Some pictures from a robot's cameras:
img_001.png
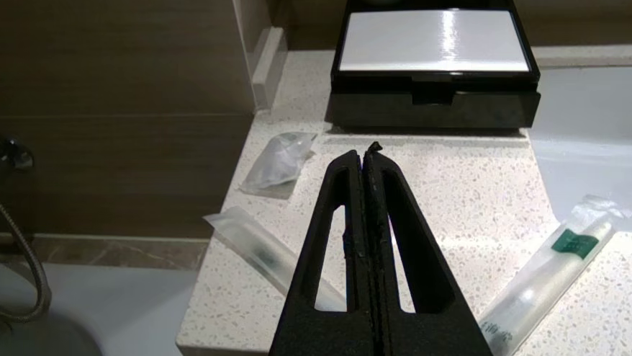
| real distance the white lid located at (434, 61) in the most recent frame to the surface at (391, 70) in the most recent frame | 49 mm |
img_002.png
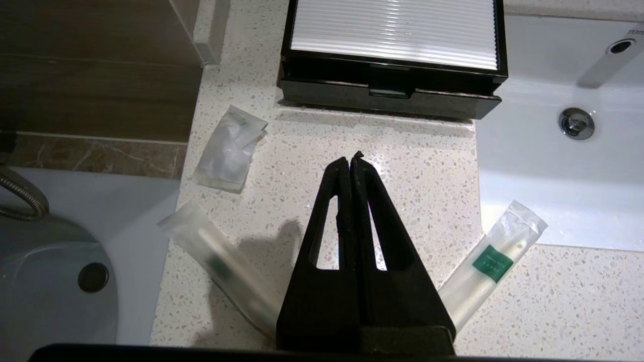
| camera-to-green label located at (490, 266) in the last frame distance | 310 mm |
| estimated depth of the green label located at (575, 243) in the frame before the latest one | 381 mm |
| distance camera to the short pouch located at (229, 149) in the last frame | 321 mm |
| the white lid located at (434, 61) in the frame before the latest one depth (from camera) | 497 mm |
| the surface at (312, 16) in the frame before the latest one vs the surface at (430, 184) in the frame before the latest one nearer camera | the surface at (430, 184) in the frame before the latest one |
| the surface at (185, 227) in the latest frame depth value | 314 mm |
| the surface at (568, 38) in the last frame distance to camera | 440 mm |
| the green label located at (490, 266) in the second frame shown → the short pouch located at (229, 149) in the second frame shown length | 277 mm |
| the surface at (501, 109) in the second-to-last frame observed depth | 477 mm |
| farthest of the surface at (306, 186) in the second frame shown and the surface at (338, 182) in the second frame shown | the surface at (306, 186) in the second frame shown |
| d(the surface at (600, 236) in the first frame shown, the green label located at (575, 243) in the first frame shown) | 24 mm |
